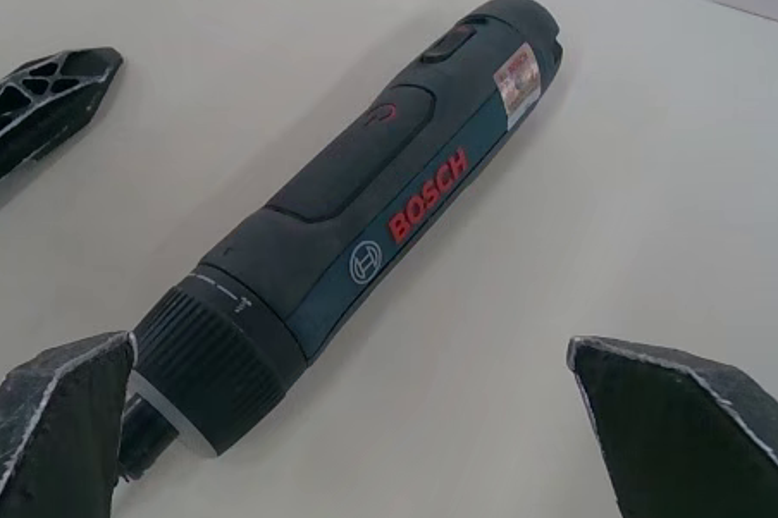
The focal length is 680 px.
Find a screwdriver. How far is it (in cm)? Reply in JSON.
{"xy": [231, 338], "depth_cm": 15.2}
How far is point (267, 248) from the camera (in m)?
0.163
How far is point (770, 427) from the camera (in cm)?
6.7
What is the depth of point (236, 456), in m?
0.168
